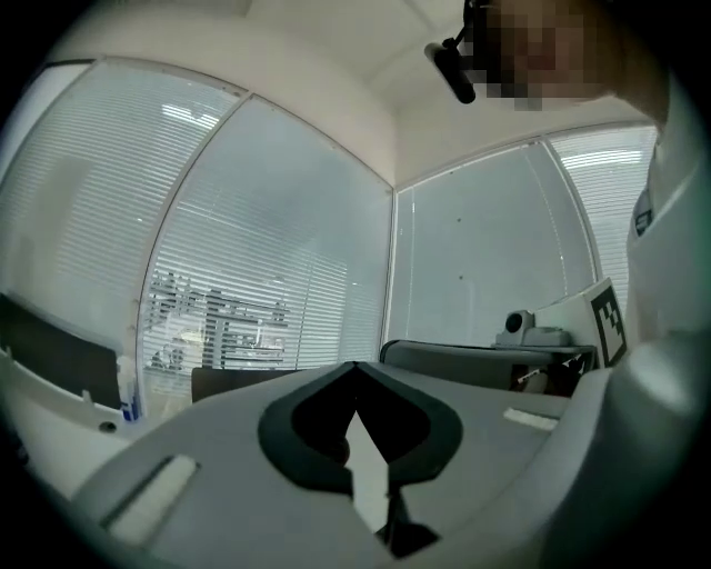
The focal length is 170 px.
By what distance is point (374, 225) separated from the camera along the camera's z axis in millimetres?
1075

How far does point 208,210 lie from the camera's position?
0.470 meters

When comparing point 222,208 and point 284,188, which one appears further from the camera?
point 284,188

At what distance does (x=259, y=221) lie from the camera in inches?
23.80

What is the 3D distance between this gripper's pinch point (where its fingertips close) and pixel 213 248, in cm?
66.7

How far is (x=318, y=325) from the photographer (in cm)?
77.1

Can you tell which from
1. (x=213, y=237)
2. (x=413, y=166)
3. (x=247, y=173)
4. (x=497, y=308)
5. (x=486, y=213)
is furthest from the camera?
(x=413, y=166)

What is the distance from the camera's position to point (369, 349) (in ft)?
3.254

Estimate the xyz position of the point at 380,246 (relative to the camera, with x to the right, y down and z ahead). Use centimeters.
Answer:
(16.7, -24.7, 109.9)

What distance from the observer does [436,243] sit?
951 mm

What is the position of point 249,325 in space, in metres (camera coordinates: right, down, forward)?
(-0.406, 0.162, 0.570)

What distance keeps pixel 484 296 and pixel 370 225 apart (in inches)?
30.44

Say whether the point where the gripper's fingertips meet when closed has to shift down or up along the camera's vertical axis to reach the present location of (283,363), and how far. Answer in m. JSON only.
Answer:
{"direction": "down", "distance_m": 0.295}

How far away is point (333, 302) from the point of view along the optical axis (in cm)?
83.6

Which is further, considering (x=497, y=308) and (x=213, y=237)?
(x=497, y=308)

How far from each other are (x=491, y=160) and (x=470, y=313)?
0.955m

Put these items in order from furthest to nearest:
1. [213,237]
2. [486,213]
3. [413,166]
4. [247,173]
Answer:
[413,166]
[486,213]
[247,173]
[213,237]

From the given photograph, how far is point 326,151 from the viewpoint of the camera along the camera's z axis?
827mm

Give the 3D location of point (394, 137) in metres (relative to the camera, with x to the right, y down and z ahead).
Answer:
(0.403, -1.496, 1.376)

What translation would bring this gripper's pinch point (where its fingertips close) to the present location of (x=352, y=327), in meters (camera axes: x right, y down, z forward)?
(-0.024, 0.193, 0.799)

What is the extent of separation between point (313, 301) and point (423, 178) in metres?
1.159

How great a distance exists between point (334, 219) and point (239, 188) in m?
0.478

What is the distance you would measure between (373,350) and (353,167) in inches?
47.07

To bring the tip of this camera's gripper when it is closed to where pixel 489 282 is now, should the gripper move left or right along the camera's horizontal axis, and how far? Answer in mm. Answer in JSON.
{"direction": "right", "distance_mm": 651}

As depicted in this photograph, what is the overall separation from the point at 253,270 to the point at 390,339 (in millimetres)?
880

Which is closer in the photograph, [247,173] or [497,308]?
[247,173]

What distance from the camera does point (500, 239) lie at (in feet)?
2.238
